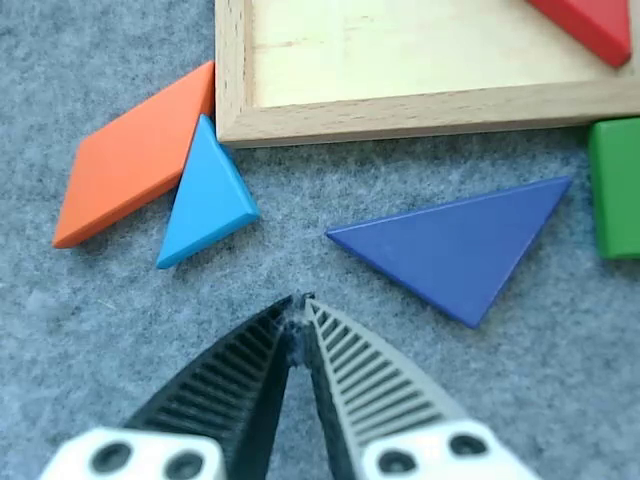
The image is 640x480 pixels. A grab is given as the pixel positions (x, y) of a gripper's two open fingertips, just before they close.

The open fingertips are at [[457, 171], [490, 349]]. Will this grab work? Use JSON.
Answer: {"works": true}

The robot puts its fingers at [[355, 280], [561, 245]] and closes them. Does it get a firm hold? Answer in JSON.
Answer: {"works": false, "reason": "slips"}

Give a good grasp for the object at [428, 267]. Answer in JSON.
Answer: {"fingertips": [[431, 166], [477, 364]]}

